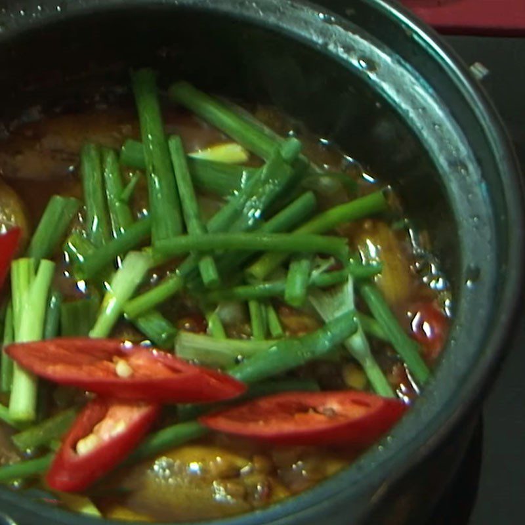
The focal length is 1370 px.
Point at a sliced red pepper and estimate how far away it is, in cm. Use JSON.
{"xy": [123, 371], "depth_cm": 33.1}
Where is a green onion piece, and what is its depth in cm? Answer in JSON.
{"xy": [256, 243], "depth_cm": 35.1}
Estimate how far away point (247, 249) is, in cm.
35.2
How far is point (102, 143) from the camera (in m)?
0.387
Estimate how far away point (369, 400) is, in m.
0.334
